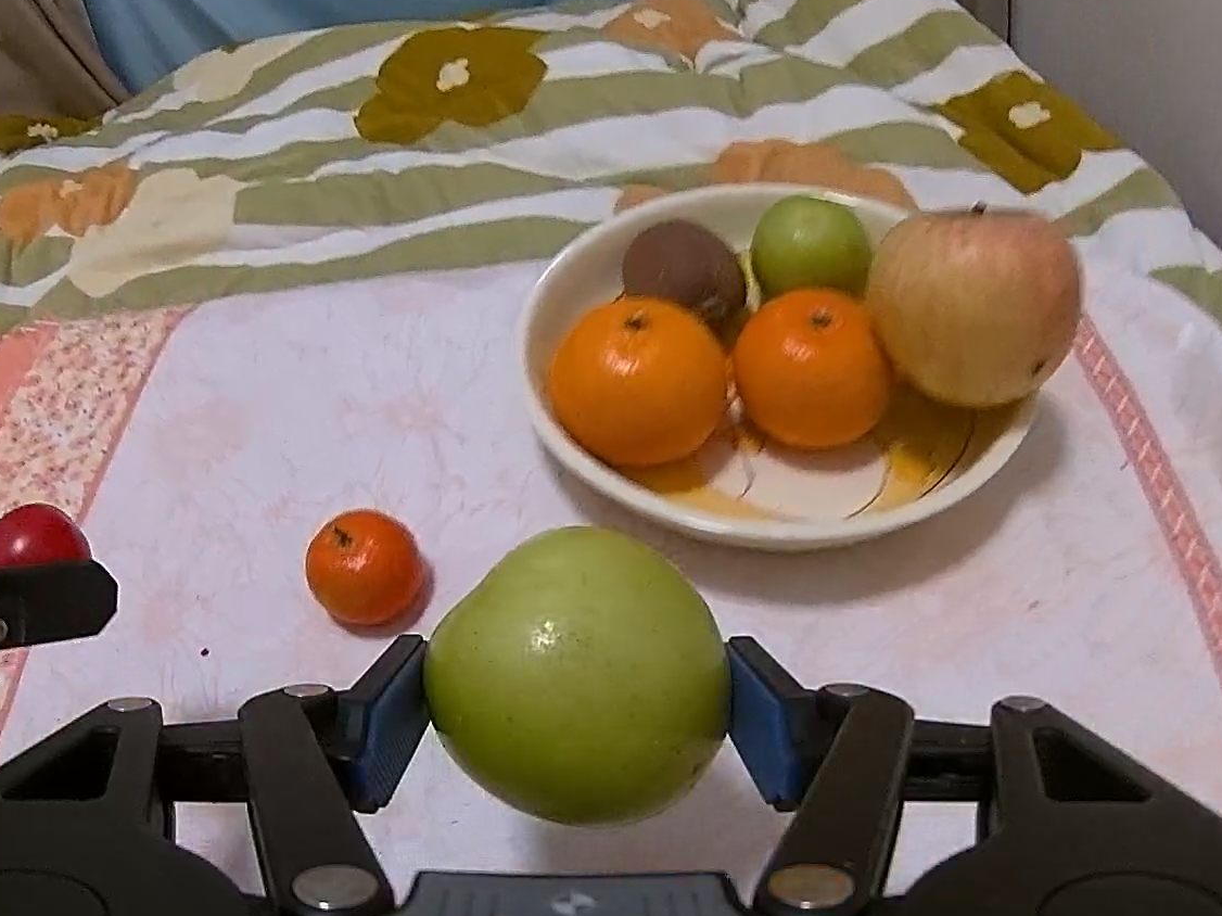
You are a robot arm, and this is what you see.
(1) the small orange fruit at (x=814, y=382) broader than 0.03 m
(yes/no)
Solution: yes
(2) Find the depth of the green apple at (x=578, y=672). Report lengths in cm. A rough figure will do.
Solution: approximately 11 cm
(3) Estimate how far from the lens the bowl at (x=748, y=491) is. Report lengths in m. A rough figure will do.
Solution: approximately 0.27 m
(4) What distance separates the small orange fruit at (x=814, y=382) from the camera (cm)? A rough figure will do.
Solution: approximately 26 cm
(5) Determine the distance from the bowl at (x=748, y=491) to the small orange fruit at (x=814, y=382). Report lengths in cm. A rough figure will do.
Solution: approximately 4 cm
